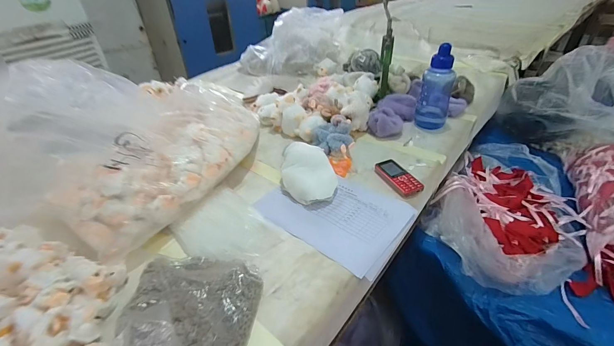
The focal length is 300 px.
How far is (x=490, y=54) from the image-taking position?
1279 millimetres

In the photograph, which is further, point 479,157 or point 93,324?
point 479,157

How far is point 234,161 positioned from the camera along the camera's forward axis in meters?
0.720

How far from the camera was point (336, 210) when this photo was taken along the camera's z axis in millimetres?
656

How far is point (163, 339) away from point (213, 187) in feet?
1.205

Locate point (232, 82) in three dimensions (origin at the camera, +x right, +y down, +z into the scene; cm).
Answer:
(-32.5, -39.4, 131.1)

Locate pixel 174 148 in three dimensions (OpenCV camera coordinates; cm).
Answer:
(-29.1, -5.4, 66.0)

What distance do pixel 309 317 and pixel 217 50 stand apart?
2.299 meters

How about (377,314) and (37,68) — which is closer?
(37,68)

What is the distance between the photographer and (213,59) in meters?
2.324

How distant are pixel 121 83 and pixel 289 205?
0.548m

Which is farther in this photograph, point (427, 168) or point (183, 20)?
point (183, 20)

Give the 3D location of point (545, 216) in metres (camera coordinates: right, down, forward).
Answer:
(0.605, 0.111, 0.762)

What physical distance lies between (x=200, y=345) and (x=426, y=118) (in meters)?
0.816

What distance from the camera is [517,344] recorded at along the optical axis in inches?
24.08

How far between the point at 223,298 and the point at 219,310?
2.0cm

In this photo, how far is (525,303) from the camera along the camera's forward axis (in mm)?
633

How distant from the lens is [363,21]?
1.773m

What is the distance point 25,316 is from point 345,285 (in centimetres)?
46.1

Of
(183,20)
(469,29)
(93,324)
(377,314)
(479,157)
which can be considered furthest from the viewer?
(183,20)

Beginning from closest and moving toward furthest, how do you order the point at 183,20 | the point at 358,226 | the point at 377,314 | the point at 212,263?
1. the point at 212,263
2. the point at 358,226
3. the point at 377,314
4. the point at 183,20

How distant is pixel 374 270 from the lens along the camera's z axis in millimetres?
548

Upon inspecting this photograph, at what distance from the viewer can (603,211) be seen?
0.743 m
